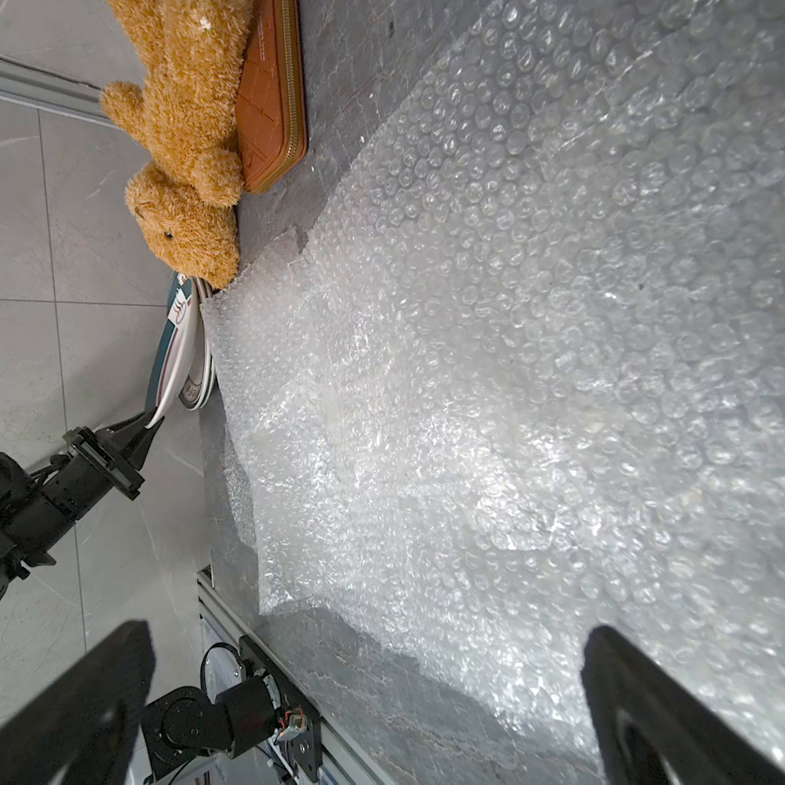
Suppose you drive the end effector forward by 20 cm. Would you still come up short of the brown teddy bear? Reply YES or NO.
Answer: YES.
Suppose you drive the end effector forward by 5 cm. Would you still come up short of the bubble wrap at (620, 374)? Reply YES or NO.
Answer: YES.
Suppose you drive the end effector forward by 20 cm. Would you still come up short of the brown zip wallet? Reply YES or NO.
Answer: YES.
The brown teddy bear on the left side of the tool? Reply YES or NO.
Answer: YES.
